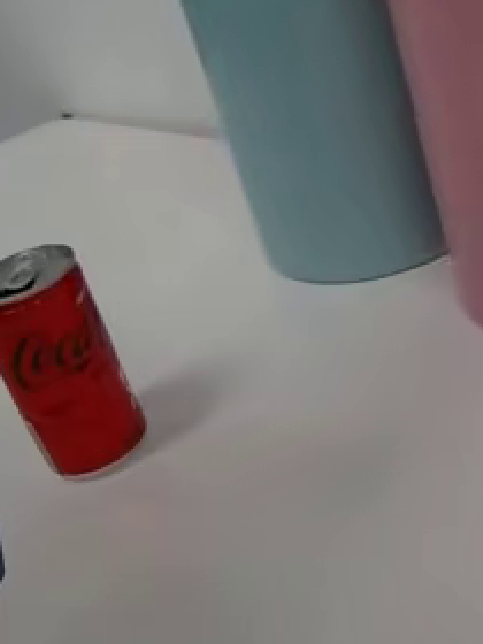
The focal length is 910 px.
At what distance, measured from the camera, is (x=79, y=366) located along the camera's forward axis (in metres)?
0.422

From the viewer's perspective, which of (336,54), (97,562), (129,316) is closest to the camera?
(97,562)

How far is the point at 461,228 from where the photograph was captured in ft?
1.429

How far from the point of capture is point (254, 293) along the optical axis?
22.26 inches

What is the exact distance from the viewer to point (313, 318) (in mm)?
518

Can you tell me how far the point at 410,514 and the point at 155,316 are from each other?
0.860ft

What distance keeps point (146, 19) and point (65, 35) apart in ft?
0.598

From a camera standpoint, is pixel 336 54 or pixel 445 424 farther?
pixel 336 54

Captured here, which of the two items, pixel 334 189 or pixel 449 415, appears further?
pixel 334 189

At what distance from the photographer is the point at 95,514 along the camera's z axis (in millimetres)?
425

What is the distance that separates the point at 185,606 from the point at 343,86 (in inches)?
10.78

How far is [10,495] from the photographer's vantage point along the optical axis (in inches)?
18.04

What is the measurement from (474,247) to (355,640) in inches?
7.86

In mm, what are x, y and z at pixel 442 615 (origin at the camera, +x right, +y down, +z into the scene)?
(70, 102, 315)

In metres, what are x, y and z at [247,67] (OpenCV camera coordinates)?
(0.003, -0.139, 0.489)

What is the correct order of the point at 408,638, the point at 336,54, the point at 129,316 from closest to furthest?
the point at 408,638, the point at 336,54, the point at 129,316

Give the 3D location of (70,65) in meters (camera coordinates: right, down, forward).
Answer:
(-0.195, -0.295, 1.046)

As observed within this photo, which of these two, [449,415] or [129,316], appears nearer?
[449,415]

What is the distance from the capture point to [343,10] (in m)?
0.455

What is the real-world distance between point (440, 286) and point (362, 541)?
0.195 m

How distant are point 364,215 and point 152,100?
19.06 inches

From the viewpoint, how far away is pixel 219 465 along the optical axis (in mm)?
427

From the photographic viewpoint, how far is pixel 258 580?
0.357m
